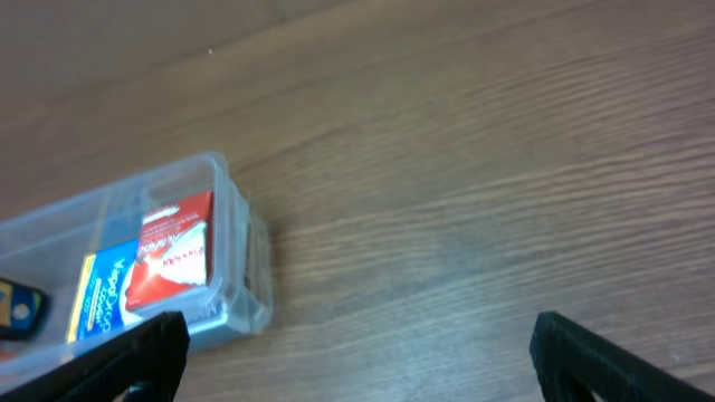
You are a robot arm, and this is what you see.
What distance separates the surface at (18, 137) from the camera? Answer: 59.3 cm
How much more distant from the viewpoint is the surface at (29, 34) than the surface at (575, 40)? Answer: 14.6 cm
What's the z-distance of the surface at (609, 111) from the camera? Answer: 33.2 cm
Along the viewing direction, how far away is the surface at (236, 300)? Answer: 25.8 cm
How far does the surface at (263, 207) sit from the surface at (508, 296)? Answer: 24.6 cm
